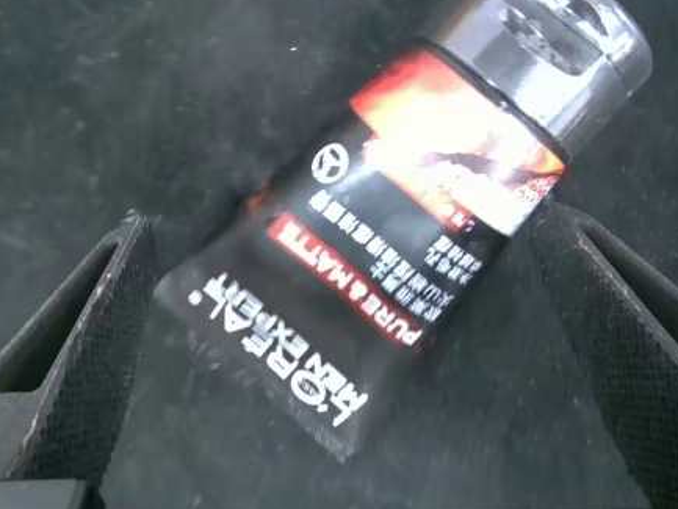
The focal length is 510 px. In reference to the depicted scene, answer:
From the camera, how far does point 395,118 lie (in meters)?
0.112

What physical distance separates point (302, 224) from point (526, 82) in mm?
57

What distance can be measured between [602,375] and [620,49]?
2.49 inches

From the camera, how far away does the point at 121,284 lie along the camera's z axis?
9.6 centimetres

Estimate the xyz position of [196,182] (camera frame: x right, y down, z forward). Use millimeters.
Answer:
(-43, -22, 151)

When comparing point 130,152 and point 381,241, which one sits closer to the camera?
point 381,241

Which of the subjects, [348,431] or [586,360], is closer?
[586,360]

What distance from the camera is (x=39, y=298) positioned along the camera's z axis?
0.152 m

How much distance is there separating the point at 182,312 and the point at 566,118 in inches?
4.30

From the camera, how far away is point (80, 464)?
0.076 meters

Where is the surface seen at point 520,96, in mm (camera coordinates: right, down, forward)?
(37, -32, 104)

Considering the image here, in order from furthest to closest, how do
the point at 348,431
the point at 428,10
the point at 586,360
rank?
the point at 428,10
the point at 348,431
the point at 586,360

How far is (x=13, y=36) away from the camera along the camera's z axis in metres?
0.150

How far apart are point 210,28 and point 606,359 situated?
0.445 ft

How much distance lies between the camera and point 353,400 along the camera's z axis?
12.7 centimetres

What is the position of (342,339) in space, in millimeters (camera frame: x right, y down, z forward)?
(1, 20, 123)

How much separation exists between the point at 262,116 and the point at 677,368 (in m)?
0.118

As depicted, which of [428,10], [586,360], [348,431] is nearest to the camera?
[586,360]

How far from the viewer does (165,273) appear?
152 mm

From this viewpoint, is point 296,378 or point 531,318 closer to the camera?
point 296,378

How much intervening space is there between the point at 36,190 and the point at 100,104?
3.4cm

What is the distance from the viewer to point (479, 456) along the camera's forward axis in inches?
5.99

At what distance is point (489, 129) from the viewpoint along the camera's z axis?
106 mm
